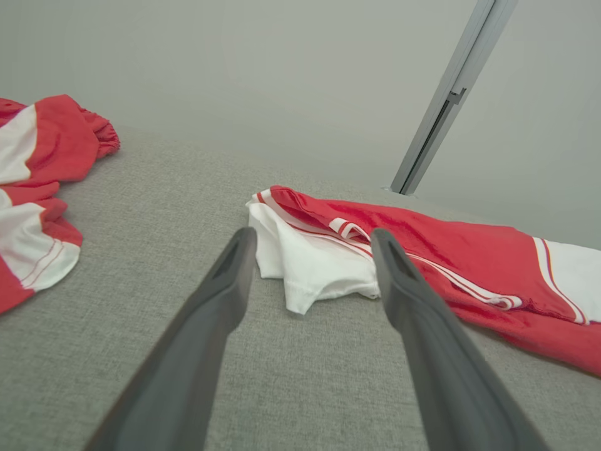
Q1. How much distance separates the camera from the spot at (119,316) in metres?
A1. 0.183 m

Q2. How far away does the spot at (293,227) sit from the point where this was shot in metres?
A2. 0.261 m

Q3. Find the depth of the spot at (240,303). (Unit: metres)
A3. 0.085 m

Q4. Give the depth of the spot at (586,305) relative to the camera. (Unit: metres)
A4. 0.261 m

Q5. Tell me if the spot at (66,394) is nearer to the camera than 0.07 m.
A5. no

